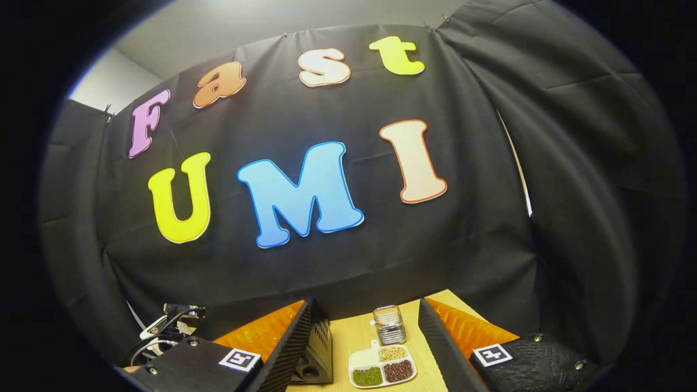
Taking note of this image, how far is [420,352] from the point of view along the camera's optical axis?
382 mm

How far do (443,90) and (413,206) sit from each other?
1.800 feet

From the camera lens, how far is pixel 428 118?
69.5cm

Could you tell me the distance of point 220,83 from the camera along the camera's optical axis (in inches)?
25.33

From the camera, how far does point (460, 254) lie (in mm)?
673

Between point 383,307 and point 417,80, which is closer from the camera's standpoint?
point 383,307

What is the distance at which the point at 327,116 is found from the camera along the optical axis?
66.9cm

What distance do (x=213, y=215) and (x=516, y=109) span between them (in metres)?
1.171

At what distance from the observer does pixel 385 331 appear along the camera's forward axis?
1.515 feet

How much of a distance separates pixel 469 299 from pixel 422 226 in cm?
38.3

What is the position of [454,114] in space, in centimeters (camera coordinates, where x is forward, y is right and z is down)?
(70.0, 39.0, -35.6)

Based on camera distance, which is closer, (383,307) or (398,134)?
(383,307)

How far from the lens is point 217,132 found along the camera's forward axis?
0.627 m

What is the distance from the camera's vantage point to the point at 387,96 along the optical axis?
696mm

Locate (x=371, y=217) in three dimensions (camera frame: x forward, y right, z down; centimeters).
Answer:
(65.6, 7.0, 7.3)

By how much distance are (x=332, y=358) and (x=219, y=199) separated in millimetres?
632

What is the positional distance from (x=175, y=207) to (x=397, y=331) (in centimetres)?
82.2

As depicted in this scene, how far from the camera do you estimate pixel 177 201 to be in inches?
22.88

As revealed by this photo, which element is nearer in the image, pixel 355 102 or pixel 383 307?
pixel 383 307

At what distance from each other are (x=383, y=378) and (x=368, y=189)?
0.585 metres

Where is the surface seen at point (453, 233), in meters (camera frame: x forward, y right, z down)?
(0.672, 0.356, 0.141)
